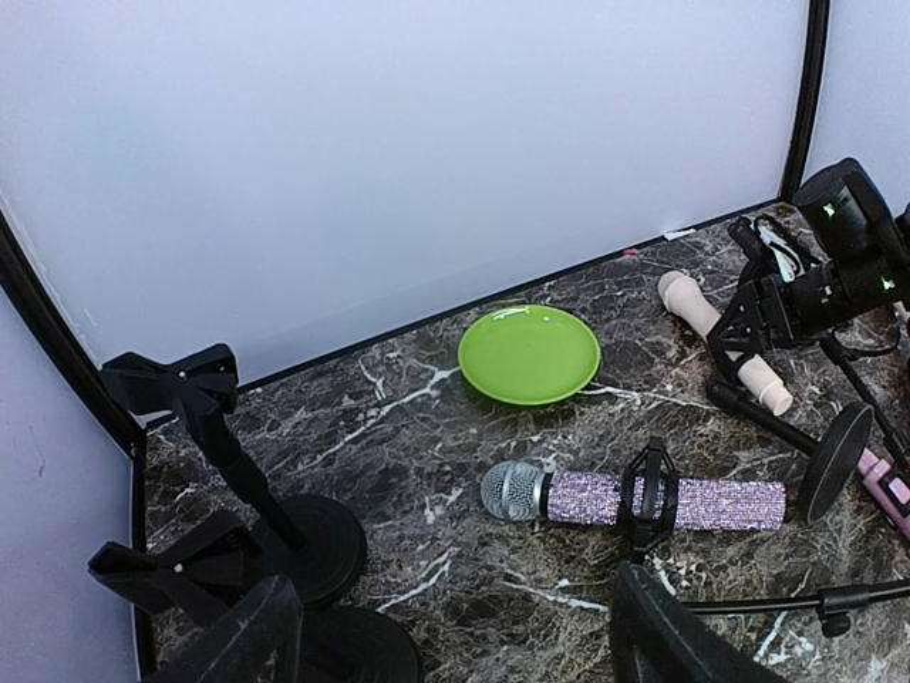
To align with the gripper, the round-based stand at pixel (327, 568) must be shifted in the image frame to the right.
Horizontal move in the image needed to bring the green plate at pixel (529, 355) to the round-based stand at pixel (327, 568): left.
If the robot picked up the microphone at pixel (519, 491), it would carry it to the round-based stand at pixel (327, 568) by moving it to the left in the frame.
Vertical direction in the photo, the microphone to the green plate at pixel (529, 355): up.
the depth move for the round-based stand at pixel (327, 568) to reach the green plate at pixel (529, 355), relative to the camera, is farther
